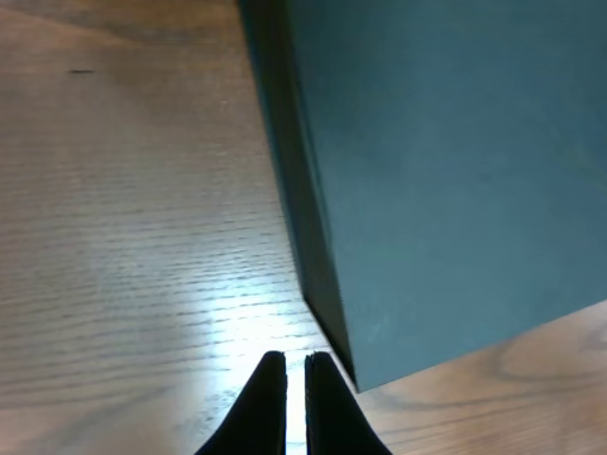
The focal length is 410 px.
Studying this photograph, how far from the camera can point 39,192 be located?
0.186 metres

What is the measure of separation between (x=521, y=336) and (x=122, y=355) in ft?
0.898

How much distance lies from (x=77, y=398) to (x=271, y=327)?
112 mm

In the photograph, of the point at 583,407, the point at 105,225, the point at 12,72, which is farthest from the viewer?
the point at 583,407

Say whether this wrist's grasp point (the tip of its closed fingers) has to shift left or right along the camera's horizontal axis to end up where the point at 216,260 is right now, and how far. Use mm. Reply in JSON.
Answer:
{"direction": "left", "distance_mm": 45}

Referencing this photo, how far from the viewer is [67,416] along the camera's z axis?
0.734 ft

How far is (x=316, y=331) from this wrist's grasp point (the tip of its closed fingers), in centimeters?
16.0

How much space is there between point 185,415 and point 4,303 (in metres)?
0.116

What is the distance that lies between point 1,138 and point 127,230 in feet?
0.214

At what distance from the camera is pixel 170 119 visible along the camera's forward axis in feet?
0.633

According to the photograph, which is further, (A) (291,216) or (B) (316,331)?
(B) (316,331)

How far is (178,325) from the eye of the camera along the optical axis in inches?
8.88

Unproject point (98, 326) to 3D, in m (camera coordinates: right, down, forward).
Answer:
(-0.108, 0.052, 0.213)

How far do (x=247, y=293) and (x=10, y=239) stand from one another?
0.386 ft

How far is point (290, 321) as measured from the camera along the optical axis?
0.244 m

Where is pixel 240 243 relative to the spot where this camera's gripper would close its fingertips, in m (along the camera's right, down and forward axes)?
(-0.032, -0.025, 0.126)

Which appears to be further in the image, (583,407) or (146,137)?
(583,407)

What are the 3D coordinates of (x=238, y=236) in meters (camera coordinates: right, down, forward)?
(-0.035, 0.005, 0.220)

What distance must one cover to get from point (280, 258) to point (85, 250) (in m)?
0.099

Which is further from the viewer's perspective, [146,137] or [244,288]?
[244,288]

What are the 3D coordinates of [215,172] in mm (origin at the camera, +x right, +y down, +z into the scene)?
(-44, -28, 206)

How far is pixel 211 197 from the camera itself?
0.210 metres

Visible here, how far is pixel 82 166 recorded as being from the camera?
0.618ft

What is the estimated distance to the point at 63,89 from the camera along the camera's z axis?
177 millimetres

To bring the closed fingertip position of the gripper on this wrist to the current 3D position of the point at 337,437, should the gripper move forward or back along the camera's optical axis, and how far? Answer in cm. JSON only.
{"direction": "back", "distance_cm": 3.7}

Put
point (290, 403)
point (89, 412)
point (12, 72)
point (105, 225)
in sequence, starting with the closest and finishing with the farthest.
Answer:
point (12, 72) → point (105, 225) → point (89, 412) → point (290, 403)

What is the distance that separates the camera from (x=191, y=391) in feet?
0.788
